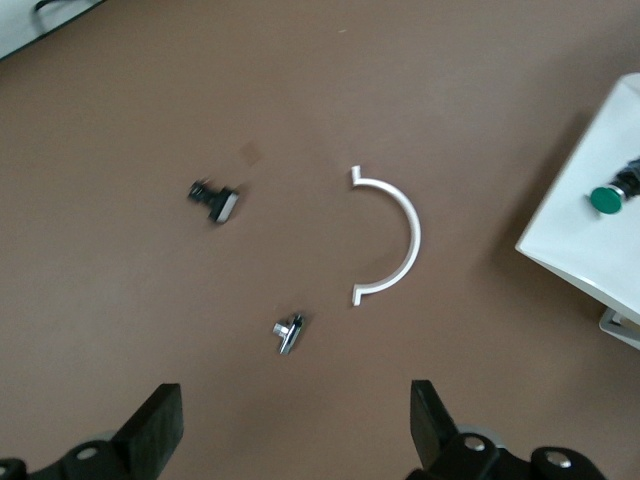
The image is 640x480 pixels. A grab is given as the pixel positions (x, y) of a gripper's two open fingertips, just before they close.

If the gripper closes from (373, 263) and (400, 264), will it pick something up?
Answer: No

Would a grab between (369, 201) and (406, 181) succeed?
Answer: No

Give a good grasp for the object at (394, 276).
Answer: [[403, 236], [424, 236]]

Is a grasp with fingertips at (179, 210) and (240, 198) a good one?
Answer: No

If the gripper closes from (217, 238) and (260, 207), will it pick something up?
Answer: No

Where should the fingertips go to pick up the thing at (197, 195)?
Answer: [[198, 213], [240, 181]]

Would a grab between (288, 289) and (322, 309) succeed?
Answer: No

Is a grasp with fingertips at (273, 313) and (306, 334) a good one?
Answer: Yes

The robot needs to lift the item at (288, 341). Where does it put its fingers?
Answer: [[268, 321], [303, 338]]

